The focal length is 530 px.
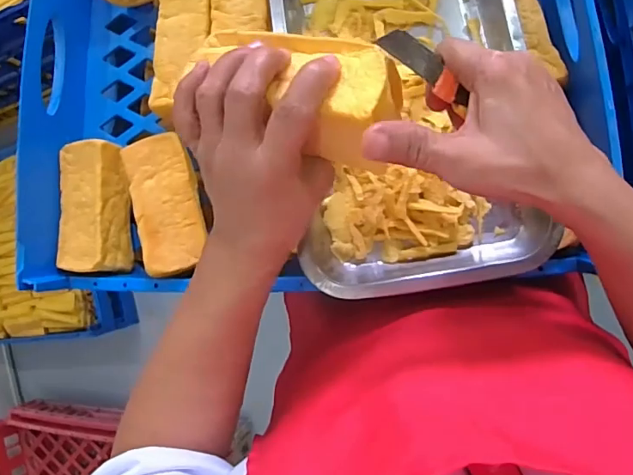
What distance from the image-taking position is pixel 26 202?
457 mm

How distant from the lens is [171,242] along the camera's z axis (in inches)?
19.22

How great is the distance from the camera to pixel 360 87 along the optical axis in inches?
11.12

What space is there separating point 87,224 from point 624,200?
1.545ft

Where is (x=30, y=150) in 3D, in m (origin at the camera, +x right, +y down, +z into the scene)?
(-0.282, -0.077, 0.462)

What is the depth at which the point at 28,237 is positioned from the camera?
46.1 centimetres

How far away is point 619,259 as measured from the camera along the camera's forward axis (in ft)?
0.919

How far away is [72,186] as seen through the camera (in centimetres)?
50.8

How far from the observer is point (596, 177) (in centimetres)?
26.7

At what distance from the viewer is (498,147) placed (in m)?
0.266

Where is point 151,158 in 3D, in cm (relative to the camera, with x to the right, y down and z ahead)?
(-16.3, -7.5, 50.1)

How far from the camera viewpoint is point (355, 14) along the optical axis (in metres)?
0.443

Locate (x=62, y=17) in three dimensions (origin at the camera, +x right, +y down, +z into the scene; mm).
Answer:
(-283, -234, 497)
